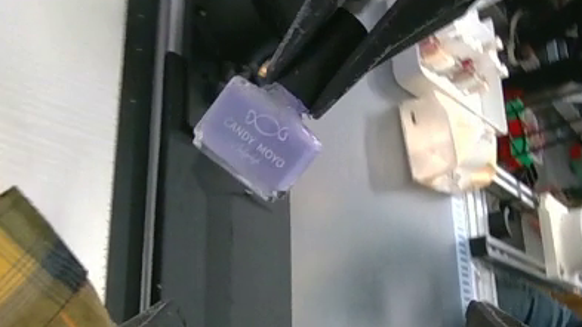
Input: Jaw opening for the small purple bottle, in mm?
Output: 40 mm
